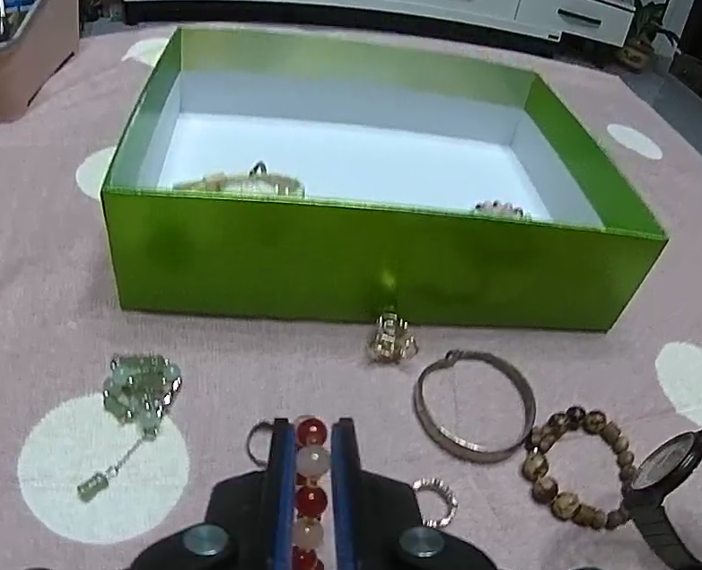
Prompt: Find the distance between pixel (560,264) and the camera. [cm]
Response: ~25.9 centimeters.

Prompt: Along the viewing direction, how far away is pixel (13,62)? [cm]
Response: ~33.6 centimeters.

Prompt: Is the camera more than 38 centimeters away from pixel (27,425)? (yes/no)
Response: No.

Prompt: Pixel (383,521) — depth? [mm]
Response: ~80 millimeters.

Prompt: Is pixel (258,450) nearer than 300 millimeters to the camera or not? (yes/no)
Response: Yes.

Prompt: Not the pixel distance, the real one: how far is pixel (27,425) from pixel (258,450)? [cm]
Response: ~10.1 centimeters.

